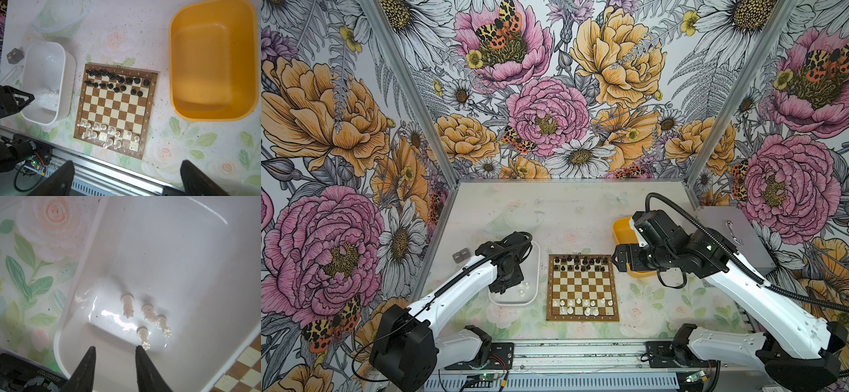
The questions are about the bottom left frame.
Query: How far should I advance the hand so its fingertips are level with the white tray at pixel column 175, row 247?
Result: I'd say 8.9 centimeters.
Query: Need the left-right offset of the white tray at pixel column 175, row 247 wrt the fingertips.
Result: My estimate is 7.9 centimeters to the right.
